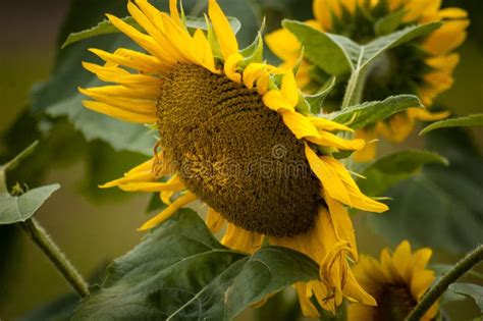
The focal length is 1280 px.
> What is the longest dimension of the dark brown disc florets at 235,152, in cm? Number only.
15.2
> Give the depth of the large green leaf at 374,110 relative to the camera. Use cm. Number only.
91.7
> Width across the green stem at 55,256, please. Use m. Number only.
0.011
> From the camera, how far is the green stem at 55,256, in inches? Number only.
39.0
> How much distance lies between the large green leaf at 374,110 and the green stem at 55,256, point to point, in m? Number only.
0.273
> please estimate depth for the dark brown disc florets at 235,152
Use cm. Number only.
92.7
